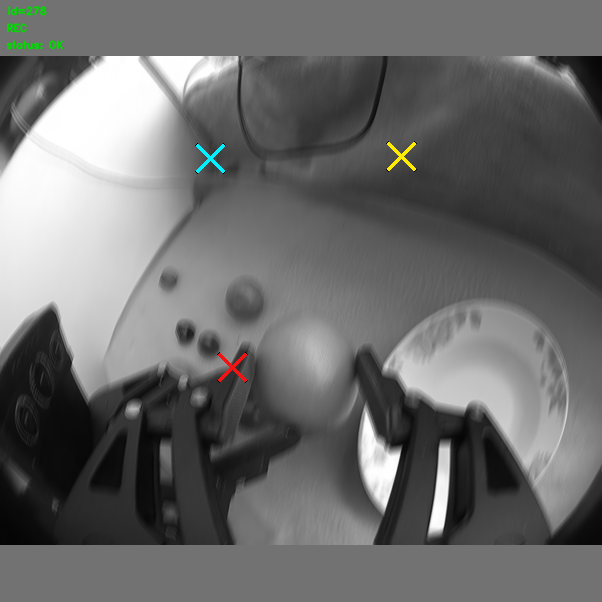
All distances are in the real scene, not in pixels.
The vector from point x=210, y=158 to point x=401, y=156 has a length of 37.4 cm.
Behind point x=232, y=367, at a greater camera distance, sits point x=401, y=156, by 6.1 cm.
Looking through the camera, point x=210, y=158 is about 37.4 cm away.
